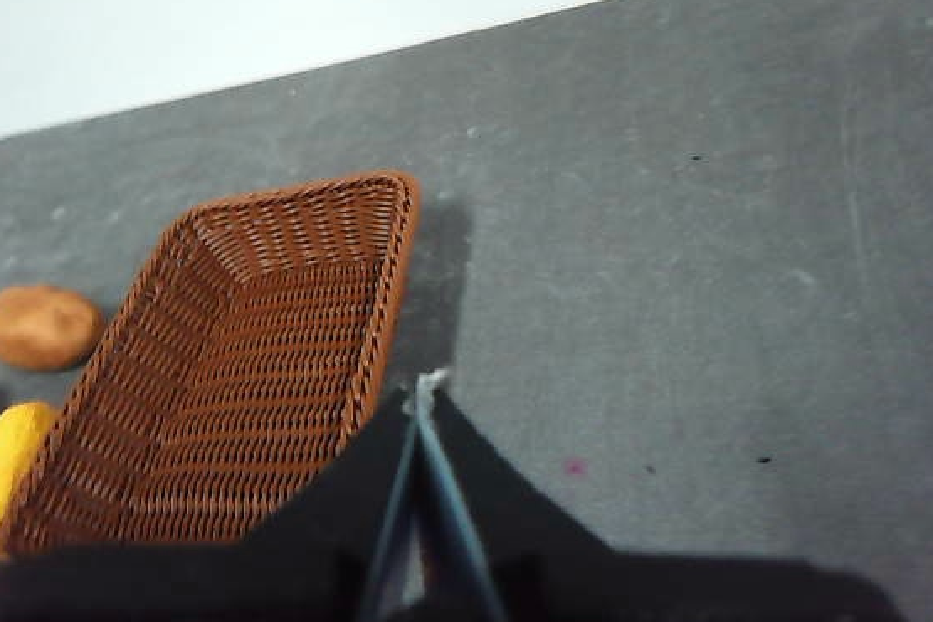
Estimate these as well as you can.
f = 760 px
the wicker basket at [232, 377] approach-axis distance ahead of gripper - 30.6 centimetres
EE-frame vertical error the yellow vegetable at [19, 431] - 19.1 centimetres down
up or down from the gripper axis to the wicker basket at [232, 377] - down
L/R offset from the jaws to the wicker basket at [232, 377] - 12.2 centimetres to the left
